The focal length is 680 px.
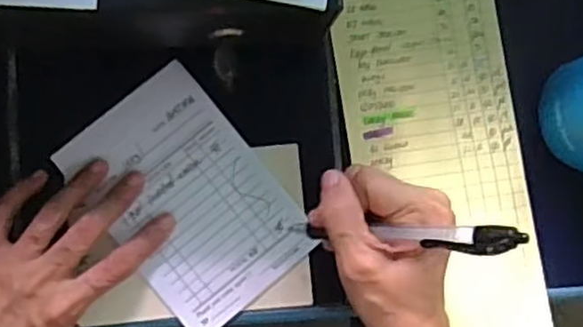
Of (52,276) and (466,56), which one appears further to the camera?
(466,56)

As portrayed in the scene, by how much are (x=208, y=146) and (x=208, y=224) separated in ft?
0.160

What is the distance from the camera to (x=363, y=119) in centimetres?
43.6

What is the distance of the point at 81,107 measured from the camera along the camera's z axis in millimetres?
428

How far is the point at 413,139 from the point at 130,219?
18.5cm

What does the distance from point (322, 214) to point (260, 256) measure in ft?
0.263

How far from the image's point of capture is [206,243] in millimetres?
418

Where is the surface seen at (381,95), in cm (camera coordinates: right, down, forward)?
(5.7, -4.4, 44.0)

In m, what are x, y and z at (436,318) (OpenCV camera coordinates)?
(0.075, 0.081, 0.365)

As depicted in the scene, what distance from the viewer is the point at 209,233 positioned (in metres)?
0.418

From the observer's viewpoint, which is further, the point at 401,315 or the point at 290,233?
the point at 290,233

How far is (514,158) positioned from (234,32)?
0.646ft

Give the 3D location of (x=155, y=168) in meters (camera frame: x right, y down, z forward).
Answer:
(-0.085, 0.003, 0.416)

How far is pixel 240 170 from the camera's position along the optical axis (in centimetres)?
42.2

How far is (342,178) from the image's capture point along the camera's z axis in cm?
36.3

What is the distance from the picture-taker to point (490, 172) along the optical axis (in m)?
0.443

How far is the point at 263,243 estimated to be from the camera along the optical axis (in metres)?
0.422

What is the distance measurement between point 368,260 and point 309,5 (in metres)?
0.131

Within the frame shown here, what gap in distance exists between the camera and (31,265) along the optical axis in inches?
14.82

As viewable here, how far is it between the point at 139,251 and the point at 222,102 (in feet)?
0.345

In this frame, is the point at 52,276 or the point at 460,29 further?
the point at 460,29
